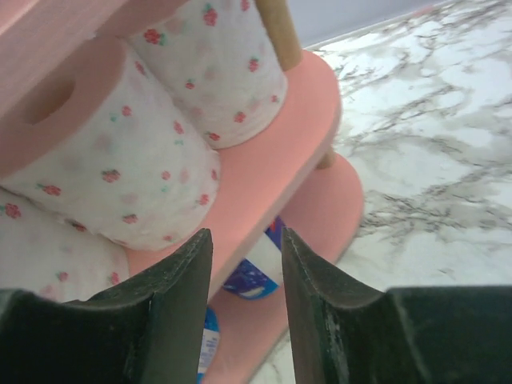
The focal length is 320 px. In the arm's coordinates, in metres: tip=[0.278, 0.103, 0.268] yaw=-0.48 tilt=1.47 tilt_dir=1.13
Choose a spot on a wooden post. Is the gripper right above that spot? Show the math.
Wooden post: pixel (274, 11)
Spot straight below the gripper: (340, 330)
Error right in the picture ≈ 0.023 m, after correcting for the viewing angle (in raw pixels, the point is left of the landing spot)
Error up in the picture ≈ 0.190 m
Picture right, in the arm's axes = (cos(yaw), sin(yaw)) = (cos(-0.48), sin(-0.48)) = (0.887, -0.462)
Picture up, in the arm's axes = (-sin(yaw), cos(yaw)) = (0.462, 0.887)
Move = error right · picture right + error up · picture up = 0.023 · (0.887, -0.462) + 0.190 · (0.462, 0.887) = (0.108, 0.158) m
New position = tip + move = (0.278, 0.103) + (0.108, 0.158) = (0.386, 0.261) m
Length of the move = √(0.108² + 0.158²) = 0.191 m
Lined up (within 0.02 m)? 0.191 ≥ 0.02, so no
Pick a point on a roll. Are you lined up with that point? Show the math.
Roll: pixel (98, 147)
Spot straight below the gripper: (340, 330)
Error right in the picture ≈ -0.066 m
Error up in the picture ≈ 0.045 m
Picture right, in the arm's axes = (cos(yaw), sin(yaw)) = (cos(-0.48), sin(-0.48)) = (0.887, -0.462)
Picture up, in the arm's axes = (-sin(yaw), cos(yaw)) = (0.462, 0.887)
Move = error right · picture right + error up · picture up = -0.066 · (0.887, -0.462) + 0.045 · (0.462, 0.887) = (-0.038, 0.070) m
New position = tip + move = (0.278, 0.103) + (-0.038, 0.070) = (0.240, 0.173) m
Length of the move = √((-0.038)² + 0.070²) = 0.080 m
Lined up (within 0.02 m)? 0.080 ≥ 0.02, so no
